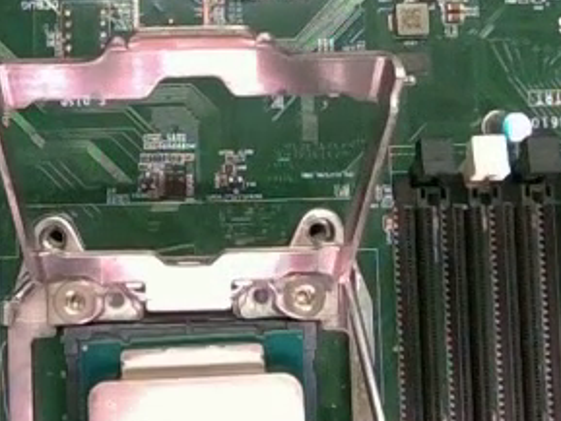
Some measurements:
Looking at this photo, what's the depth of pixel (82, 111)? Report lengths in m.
0.158 metres
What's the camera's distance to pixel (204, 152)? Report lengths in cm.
16.2 centimetres
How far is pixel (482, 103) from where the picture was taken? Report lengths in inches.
6.7 inches
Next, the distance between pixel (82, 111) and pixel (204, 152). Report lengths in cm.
2.7 centimetres
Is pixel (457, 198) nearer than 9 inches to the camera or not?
yes
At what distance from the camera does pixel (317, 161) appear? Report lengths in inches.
6.5 inches
